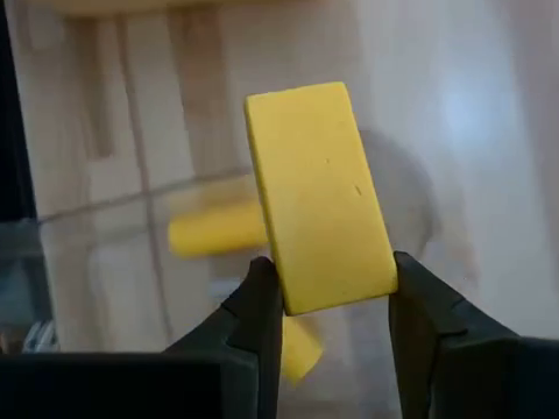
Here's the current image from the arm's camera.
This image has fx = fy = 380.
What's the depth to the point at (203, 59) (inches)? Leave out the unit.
10.9
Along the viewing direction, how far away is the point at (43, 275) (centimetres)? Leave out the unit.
31.5
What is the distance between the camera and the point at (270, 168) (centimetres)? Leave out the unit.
9.8
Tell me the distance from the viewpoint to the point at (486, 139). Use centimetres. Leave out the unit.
23.6
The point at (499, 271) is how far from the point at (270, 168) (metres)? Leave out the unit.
0.203
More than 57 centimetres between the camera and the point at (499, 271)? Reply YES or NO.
NO
